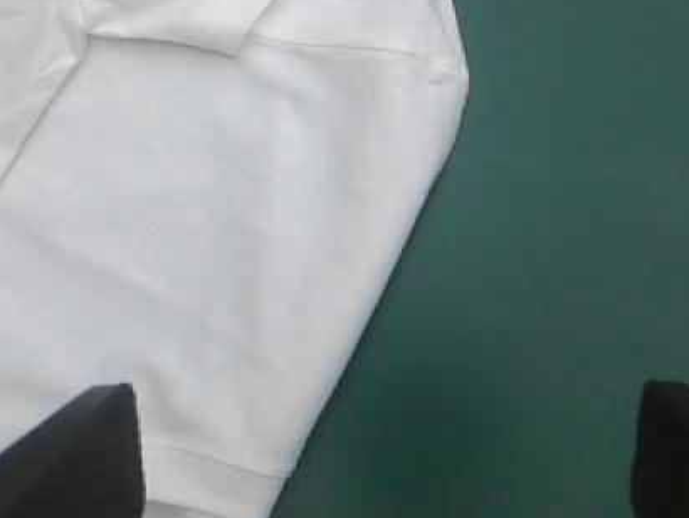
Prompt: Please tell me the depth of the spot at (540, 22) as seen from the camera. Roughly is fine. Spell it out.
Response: thirty-five centimetres

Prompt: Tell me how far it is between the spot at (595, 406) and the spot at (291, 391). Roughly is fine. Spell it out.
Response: twelve centimetres

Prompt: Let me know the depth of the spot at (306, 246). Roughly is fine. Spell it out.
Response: thirty-four centimetres

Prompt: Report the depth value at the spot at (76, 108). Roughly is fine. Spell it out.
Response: thirty-five centimetres

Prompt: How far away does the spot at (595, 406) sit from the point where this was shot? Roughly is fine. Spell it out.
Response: thirty-three centimetres

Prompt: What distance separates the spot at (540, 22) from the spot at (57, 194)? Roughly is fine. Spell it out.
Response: twenty-one centimetres

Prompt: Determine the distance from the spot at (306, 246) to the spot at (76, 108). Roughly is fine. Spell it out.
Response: eleven centimetres

